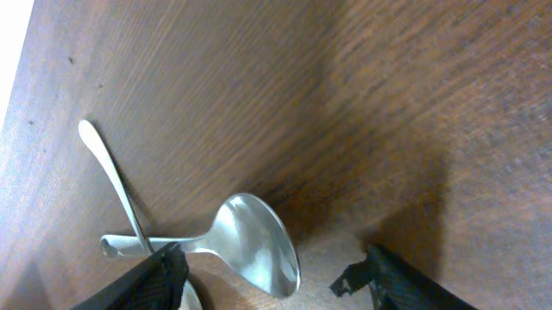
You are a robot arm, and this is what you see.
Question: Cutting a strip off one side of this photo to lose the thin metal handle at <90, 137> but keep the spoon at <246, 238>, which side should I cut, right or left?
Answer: left

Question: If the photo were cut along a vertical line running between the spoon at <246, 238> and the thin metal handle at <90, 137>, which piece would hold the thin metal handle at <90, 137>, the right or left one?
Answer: left

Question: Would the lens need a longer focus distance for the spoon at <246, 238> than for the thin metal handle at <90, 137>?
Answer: no

